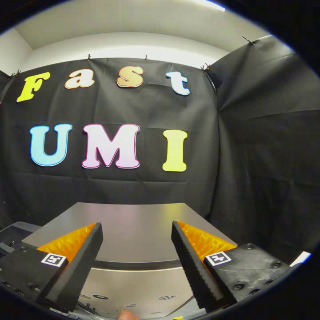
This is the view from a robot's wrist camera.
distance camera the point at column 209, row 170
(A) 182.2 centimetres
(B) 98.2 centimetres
(B)
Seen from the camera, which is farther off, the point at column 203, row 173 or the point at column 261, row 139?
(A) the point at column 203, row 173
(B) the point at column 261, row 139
(A)
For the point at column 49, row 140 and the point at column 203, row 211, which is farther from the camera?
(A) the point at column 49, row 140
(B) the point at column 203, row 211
(B)
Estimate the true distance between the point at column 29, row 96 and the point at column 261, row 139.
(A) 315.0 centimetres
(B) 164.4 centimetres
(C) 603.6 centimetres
(B)
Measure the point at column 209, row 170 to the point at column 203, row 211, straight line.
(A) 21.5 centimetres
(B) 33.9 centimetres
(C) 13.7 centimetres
(B)
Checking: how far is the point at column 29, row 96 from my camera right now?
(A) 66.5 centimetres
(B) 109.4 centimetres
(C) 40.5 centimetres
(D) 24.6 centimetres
(A)
